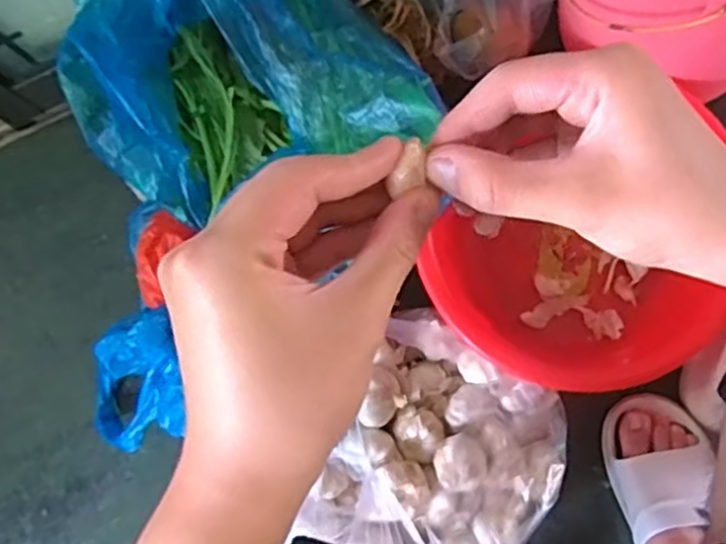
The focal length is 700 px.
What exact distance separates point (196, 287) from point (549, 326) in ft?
1.98

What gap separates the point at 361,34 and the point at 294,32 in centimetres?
7.8

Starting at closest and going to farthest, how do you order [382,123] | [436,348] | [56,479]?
[382,123]
[436,348]
[56,479]

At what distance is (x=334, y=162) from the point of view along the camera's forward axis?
26.1 centimetres

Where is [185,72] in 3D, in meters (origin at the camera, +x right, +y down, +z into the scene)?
(-0.179, -0.208, 0.774)

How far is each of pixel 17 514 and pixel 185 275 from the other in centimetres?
73.0

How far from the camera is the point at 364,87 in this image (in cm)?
67.9

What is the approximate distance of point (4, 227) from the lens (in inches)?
36.27

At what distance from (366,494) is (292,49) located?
1.392ft

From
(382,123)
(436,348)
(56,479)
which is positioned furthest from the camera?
(56,479)

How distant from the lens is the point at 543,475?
0.69m

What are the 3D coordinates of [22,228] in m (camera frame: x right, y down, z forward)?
(-0.395, -0.052, 0.915)

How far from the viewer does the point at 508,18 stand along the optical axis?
782 millimetres

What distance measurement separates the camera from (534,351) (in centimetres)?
78.1

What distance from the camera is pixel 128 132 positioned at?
69.5cm

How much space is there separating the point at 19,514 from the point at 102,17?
0.54 m

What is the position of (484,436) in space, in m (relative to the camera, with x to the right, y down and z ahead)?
(0.124, 0.166, 0.694)

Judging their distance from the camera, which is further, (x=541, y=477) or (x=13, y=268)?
(x=13, y=268)

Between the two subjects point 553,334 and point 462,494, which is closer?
point 462,494

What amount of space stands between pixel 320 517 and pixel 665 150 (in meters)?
0.55

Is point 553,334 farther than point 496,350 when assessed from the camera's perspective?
Yes

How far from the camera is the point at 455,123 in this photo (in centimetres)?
27.7

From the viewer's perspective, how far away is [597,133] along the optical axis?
254 millimetres
